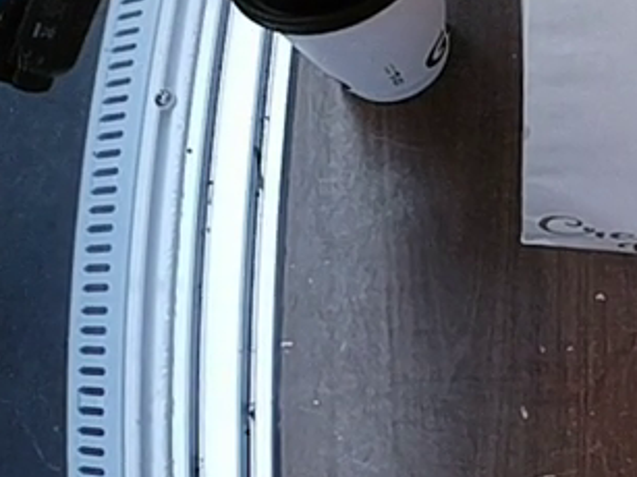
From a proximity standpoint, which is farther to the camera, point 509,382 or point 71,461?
point 71,461

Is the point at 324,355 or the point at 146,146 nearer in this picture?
the point at 324,355

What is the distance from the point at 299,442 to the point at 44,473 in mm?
162

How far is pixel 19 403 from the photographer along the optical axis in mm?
388

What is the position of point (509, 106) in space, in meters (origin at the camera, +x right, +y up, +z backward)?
(0.092, 0.066, -0.333)

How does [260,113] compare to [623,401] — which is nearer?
[623,401]

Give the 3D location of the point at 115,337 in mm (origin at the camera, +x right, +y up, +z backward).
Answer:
(-112, -51, -375)

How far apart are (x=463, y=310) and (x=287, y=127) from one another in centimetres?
13.2

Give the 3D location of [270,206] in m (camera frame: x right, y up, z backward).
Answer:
(-0.024, 0.016, -0.361)

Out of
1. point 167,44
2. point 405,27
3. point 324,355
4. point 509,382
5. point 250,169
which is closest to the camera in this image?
point 405,27

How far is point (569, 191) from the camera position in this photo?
0.734ft

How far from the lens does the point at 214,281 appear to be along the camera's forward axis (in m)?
0.36

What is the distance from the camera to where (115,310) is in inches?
14.87

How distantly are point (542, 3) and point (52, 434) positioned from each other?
0.36 m

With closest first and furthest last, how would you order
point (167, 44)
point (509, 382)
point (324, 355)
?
point (509, 382) → point (324, 355) → point (167, 44)

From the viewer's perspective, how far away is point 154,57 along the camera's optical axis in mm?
402

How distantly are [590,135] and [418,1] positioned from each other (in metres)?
0.11

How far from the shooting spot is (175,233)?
0.37m

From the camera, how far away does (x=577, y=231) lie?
10.97 inches

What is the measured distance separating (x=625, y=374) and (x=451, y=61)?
0.18m

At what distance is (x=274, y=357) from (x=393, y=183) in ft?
0.34

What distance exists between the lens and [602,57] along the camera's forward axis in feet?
0.42

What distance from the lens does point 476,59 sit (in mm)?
344
